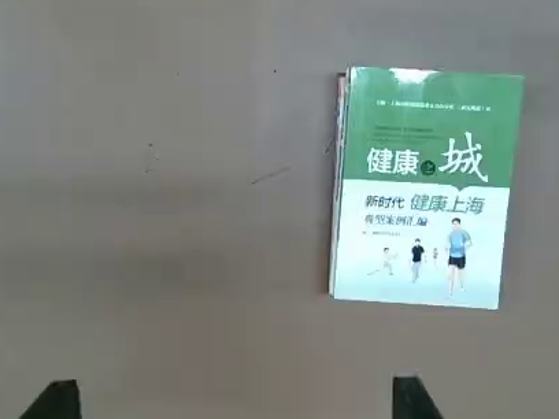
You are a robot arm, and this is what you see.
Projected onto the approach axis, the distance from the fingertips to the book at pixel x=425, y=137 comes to 38.9 cm.
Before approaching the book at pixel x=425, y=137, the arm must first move 16.3 cm right and 6.8 cm up.
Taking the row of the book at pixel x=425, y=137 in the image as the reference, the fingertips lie below it.
